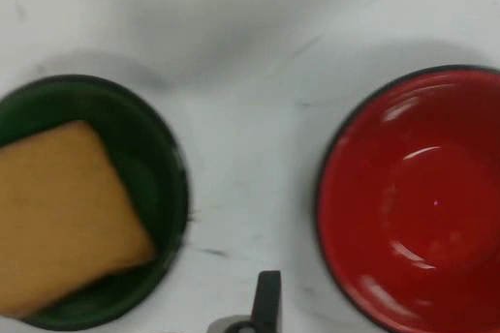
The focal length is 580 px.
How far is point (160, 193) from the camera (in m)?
0.399
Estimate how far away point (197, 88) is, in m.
0.409
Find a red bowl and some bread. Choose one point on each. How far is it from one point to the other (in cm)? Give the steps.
Red bowl: pixel (455, 203), depth ≈ 38.0 cm
Bread: pixel (63, 211), depth ≈ 36.9 cm
Offset in the image plane ≈ 24.8 cm
Depth offset = 38.0 - 36.9 = 1.1 cm
Total distance = √(offset in the image plane² + depth offset²) = √(24.8² + 1.1²) = 24.8 cm
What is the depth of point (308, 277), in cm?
39.7
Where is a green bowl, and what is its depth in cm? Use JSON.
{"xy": [162, 168], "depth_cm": 37.9}
